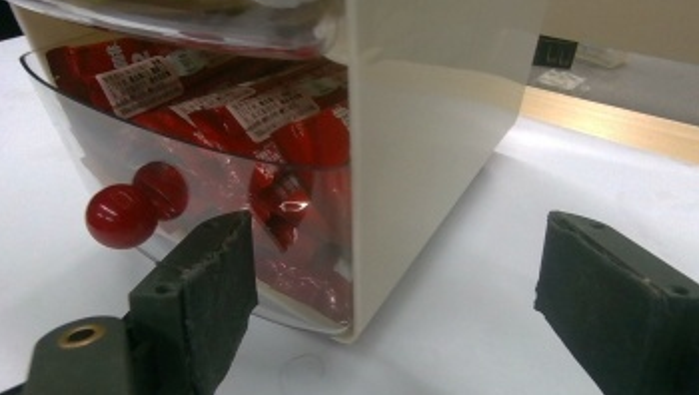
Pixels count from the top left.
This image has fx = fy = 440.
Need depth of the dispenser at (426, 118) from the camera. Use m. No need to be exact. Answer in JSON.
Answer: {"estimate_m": 0.11}
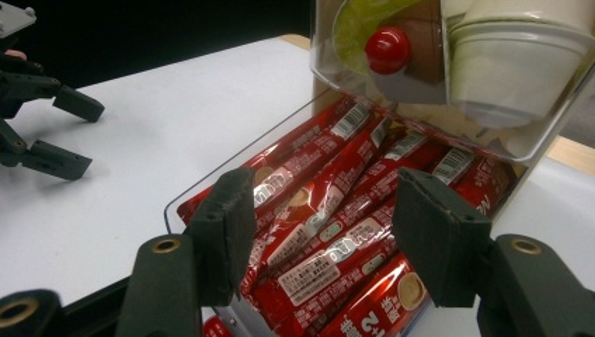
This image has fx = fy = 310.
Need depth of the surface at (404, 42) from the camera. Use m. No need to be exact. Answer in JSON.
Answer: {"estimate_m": 0.11}
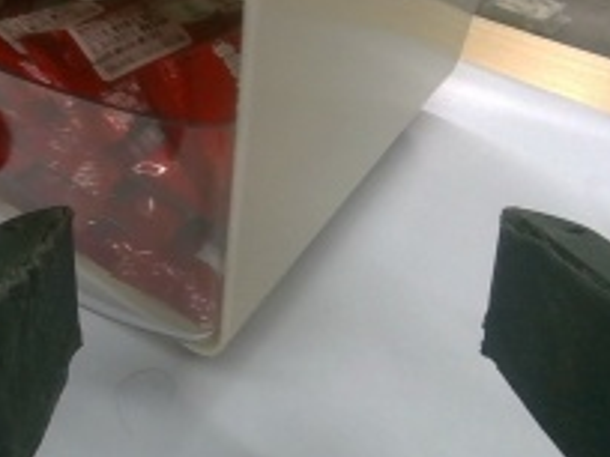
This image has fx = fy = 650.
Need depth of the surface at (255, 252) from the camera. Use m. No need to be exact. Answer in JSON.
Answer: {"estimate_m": 0.14}
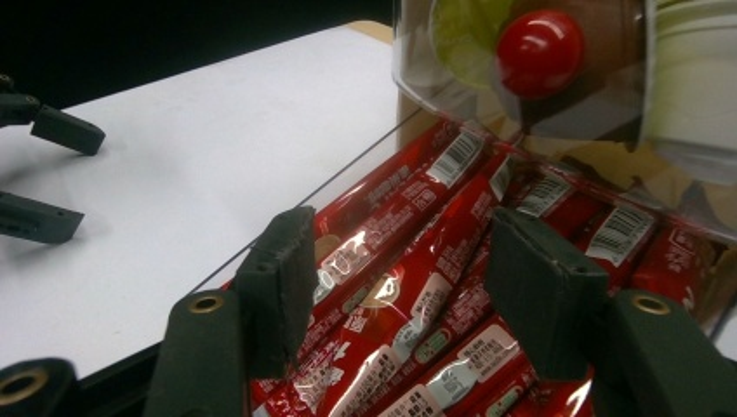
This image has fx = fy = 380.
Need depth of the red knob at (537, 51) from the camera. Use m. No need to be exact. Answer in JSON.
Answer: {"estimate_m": 0.08}
